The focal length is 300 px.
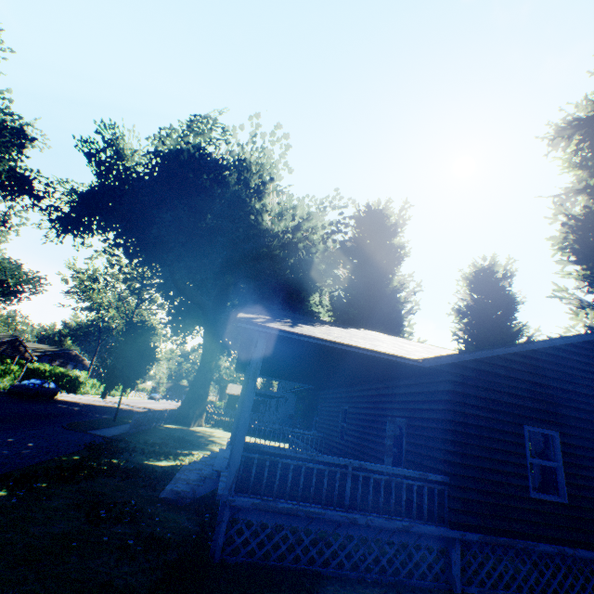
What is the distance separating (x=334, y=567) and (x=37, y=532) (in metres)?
5.61

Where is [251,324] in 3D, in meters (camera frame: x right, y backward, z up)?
(-0.99, -6.55, -0.60)

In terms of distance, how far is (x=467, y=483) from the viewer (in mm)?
6871

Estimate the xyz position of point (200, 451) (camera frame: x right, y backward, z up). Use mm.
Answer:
(-5311, -16422, -8545)

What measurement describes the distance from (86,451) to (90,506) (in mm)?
5996

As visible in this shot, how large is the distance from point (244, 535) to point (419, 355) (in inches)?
224

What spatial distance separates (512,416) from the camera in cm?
765

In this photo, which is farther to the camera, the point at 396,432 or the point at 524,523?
the point at 396,432

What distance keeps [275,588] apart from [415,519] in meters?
3.32

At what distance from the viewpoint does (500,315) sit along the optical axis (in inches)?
913

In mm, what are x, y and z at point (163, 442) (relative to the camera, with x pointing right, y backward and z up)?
(-7392, -16484, -8062)

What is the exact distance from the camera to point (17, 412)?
698 inches

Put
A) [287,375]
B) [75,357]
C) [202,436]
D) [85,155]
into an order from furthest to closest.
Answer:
[75,357], [85,155], [202,436], [287,375]

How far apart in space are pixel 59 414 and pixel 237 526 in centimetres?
2111

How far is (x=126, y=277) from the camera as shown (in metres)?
42.8

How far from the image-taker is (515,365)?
817 cm

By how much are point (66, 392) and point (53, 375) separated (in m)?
3.27

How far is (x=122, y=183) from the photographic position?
1100 inches

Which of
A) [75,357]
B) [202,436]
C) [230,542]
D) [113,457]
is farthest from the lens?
[75,357]

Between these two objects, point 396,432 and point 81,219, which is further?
point 81,219

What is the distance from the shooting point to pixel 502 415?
25.0ft

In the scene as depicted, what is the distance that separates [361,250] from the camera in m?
24.6

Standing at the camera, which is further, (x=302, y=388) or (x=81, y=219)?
(x=81, y=219)
